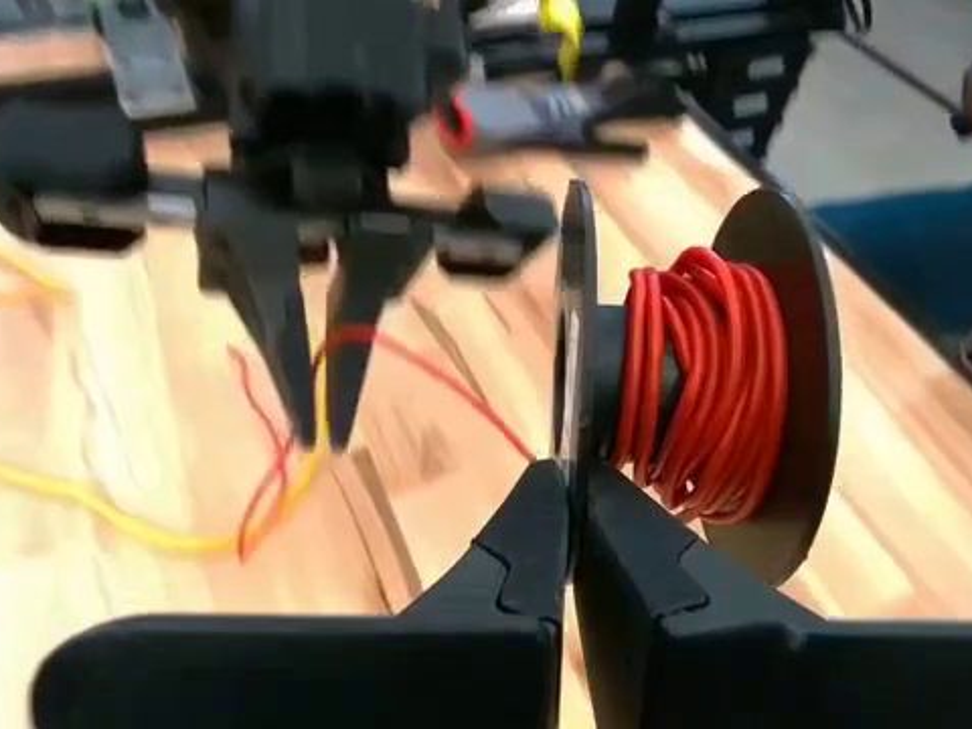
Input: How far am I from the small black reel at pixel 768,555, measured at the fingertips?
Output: approx. 3.2 cm
